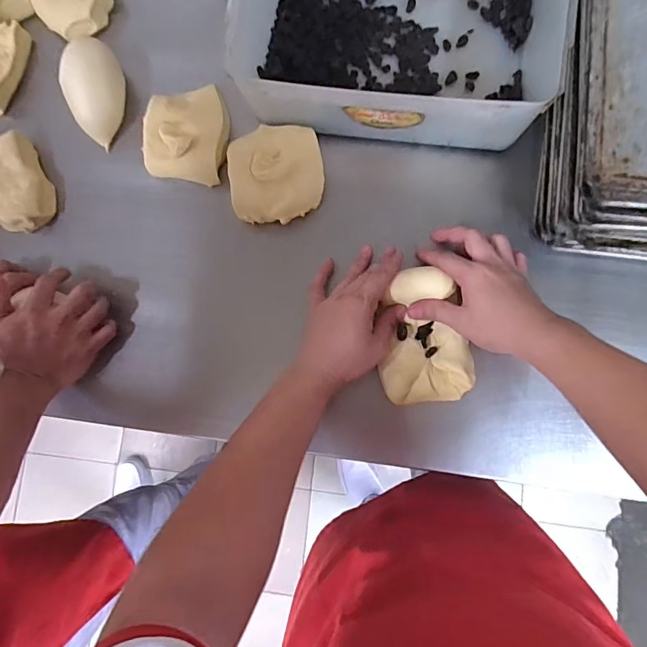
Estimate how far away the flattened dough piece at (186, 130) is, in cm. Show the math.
Edges: (209, 84), (208, 187)
True size ≈ 12.6 cm
Apparent size = √((209 − 208)² + (187 − 84)²) = 103 px
Focal length ≈ 440 px
Depth = focal length × true size ÷ apparent size = 440 × 12.6 ÷ 103 = 53.8 cm
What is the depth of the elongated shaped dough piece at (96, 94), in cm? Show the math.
Edges: (67, 44), (110, 146)
True size ≈ 13.8 cm
Apparent size = √((110 − 67)² + (146 − 44)²) = 111 px
Depth = focal length × true size ÷ apparent size = 440 × 13.8 ÷ 111 = 54.7 cm
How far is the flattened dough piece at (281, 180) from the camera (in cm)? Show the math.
Edges: (281, 125), (281, 224)
True size ≈ 11.6 cm
Apparent size = 224 − 125 = 99 px
Depth = focal length × true size ÷ apparent size = 440 × 11.6 ÷ 99 = 51.6 cm
